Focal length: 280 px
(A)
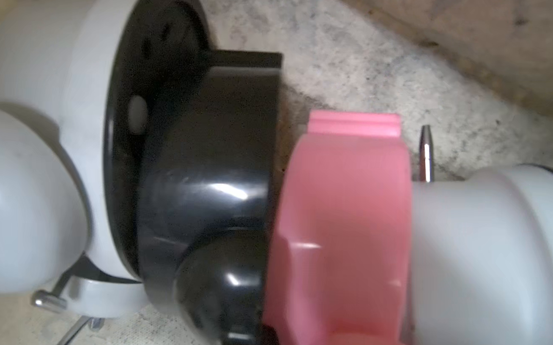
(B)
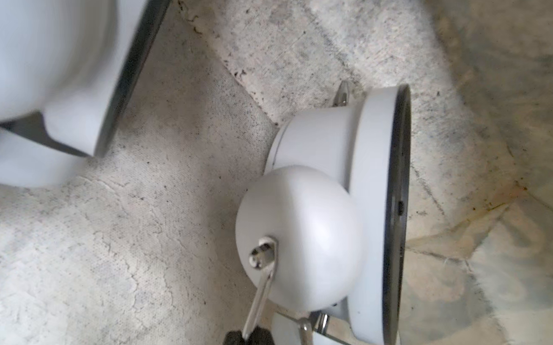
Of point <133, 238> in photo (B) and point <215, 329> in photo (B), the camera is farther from point <215, 329> in photo (B).
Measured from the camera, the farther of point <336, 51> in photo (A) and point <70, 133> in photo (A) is point <336, 51> in photo (A).
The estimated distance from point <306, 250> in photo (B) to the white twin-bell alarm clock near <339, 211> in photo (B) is 21 mm.
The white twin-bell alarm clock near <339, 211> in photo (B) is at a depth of 125 mm.
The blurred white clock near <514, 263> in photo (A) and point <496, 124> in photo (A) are 74 mm apart.
